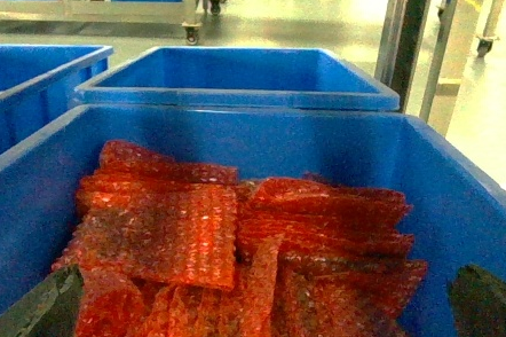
**Question:** Are the gripper fingertips closer than 20 cm to the blue bin located at x=488, y=201? (Y/N)
**Answer:** N

